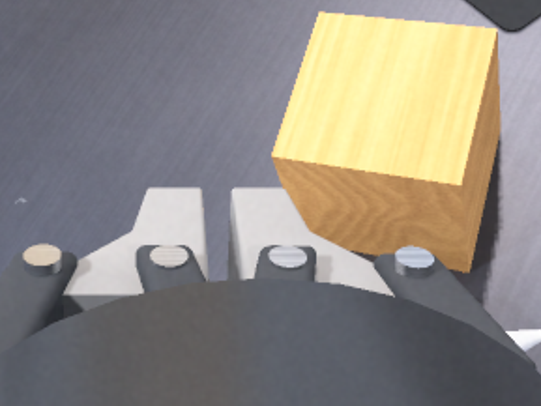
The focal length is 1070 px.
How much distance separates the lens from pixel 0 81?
0.869 ft

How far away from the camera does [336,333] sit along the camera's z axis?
0.084 meters

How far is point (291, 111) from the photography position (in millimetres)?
202

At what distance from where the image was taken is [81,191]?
0.798ft

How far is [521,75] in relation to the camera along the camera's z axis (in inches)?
9.31

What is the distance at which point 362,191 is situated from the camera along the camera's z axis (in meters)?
0.199

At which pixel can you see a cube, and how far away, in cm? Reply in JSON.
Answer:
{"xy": [394, 135], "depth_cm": 19.5}

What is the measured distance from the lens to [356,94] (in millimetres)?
201
